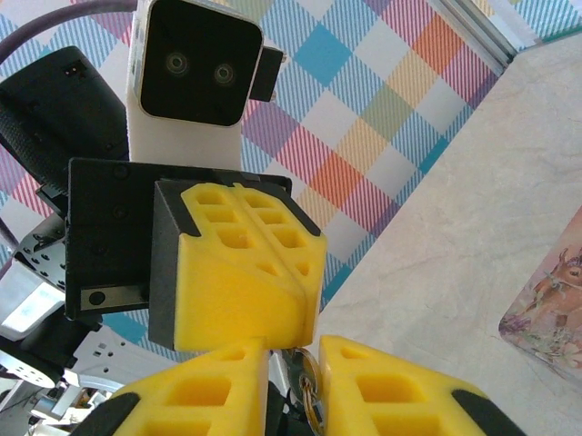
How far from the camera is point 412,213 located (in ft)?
2.146

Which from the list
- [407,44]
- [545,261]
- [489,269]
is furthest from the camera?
[407,44]

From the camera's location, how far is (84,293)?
0.455 ft

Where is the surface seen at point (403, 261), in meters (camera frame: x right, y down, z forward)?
(0.193, 0.069, 0.589)

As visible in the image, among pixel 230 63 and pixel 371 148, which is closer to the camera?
pixel 230 63

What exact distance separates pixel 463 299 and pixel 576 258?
0.191m

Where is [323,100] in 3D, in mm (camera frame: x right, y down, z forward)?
(73, -238, 714)

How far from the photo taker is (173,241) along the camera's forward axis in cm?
10.3

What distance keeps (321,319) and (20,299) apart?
19.81 inches

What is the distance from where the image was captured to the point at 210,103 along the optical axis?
0.141 metres

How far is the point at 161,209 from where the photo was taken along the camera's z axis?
11.5 cm

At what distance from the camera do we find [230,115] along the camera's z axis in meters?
0.148

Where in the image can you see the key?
[311,382]

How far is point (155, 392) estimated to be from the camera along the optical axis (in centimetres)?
6.5

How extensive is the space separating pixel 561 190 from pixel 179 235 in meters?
0.473

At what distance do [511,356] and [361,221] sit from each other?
1.482 ft

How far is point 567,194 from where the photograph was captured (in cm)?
40.3

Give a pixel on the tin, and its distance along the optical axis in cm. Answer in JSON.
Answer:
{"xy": [550, 310], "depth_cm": 25.2}

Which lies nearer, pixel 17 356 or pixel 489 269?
pixel 17 356
